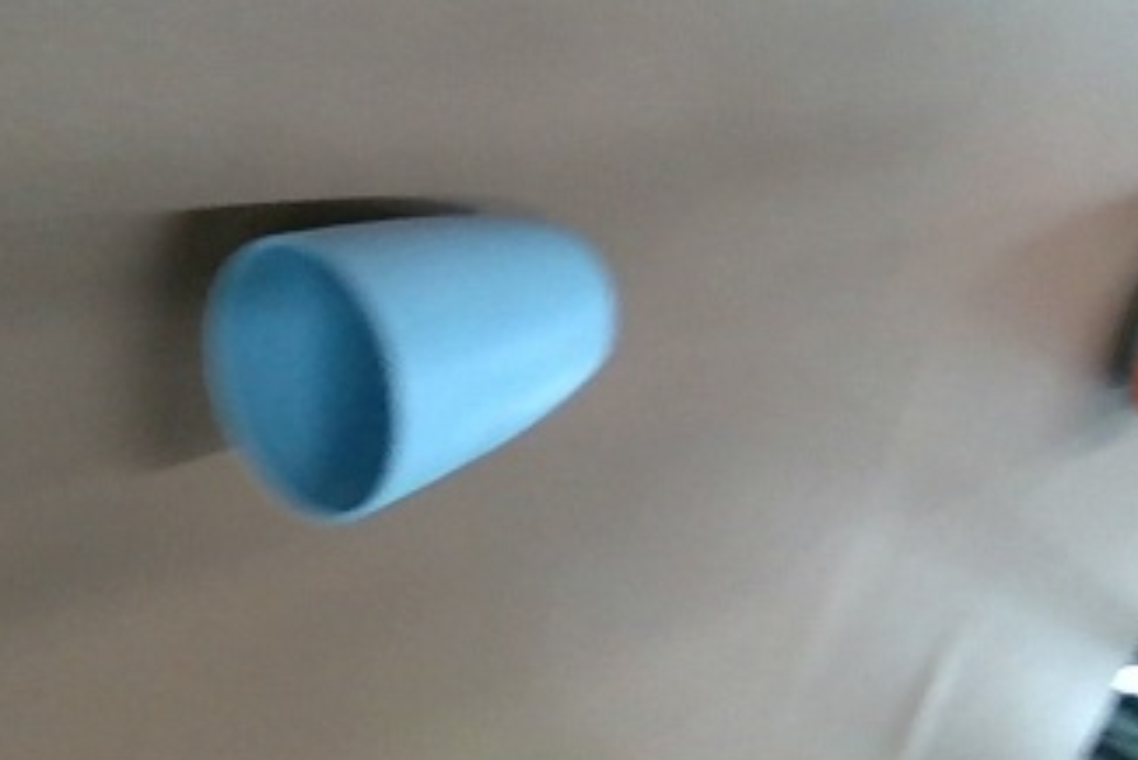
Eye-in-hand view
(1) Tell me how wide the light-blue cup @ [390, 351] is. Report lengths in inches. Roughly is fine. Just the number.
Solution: 3
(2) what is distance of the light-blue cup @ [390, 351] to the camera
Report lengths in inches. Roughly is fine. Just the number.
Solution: 13
